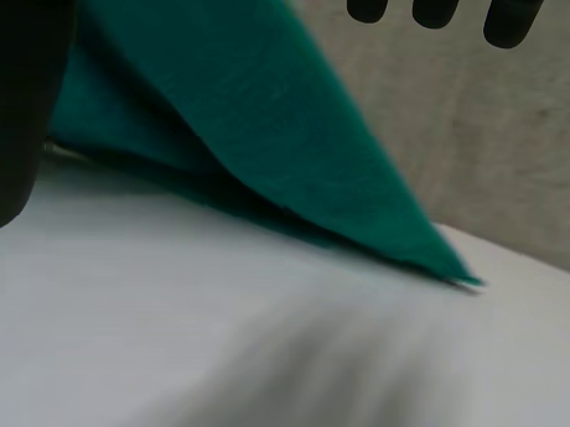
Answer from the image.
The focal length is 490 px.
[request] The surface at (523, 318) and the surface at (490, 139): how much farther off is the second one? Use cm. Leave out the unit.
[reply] 17.4
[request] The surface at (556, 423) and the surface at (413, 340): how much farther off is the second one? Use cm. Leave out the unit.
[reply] 4.1
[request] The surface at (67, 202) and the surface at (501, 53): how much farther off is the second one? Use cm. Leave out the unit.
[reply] 17.1
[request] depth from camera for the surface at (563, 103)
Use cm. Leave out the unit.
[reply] 50.4
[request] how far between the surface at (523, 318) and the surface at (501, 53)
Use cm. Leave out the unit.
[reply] 30.0
